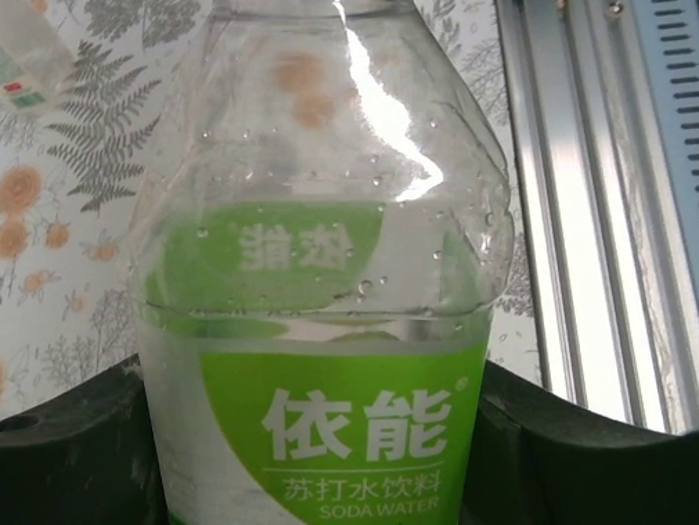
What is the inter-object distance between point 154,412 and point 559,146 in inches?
13.65

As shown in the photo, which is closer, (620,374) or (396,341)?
(396,341)

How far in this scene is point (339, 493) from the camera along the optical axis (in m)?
0.078

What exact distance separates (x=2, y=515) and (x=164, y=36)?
445 mm

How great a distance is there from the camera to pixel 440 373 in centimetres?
7.3

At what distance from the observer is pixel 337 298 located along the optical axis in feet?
0.224

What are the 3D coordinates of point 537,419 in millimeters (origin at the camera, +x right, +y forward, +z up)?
(26, 78, -22)

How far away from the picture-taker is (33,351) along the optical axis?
366mm

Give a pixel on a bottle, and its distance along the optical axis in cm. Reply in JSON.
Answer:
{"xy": [314, 268], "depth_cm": 6.7}

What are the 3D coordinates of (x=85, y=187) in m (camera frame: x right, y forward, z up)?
(-0.201, 0.397, 0.057)

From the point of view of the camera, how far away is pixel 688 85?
0.371 metres

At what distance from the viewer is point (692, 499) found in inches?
1.68

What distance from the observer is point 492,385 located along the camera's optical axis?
0.096 meters

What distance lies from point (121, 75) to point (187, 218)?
0.412m

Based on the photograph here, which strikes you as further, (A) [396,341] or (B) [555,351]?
(B) [555,351]

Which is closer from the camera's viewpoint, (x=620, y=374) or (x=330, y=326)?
(x=330, y=326)

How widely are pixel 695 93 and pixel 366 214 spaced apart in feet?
1.281

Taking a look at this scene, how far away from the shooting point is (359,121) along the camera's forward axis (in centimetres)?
7.2
